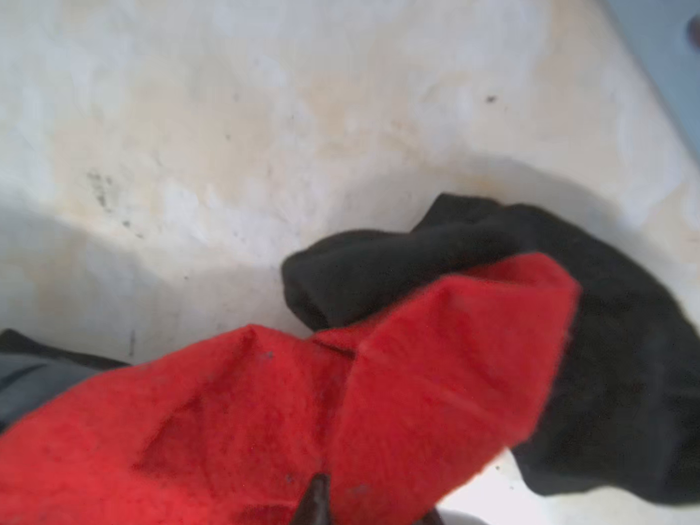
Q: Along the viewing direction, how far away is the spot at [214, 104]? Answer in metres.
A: 0.115 metres
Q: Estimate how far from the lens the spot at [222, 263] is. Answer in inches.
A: 4.7 inches
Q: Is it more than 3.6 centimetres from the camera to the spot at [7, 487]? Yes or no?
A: Yes
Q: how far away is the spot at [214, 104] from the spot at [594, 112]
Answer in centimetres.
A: 11.8 centimetres
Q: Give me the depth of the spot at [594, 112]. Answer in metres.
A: 0.104 metres
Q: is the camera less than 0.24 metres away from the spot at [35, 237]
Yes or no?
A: Yes
